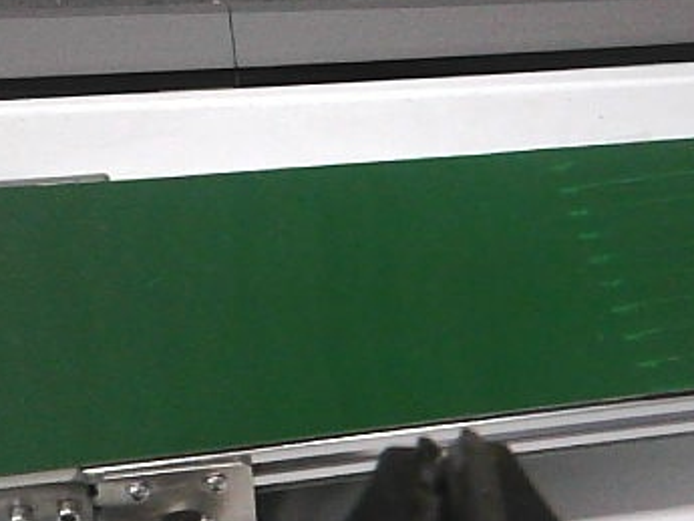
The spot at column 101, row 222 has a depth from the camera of forty-one centimetres.
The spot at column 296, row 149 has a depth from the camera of fifty-six centimetres.
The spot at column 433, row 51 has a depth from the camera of sixty-two centimetres.
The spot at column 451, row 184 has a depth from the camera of forty-three centimetres.
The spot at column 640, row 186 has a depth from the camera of forty-two centimetres.
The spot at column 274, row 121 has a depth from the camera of fifty-eight centimetres.
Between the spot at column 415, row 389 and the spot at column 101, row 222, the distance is fifteen centimetres.
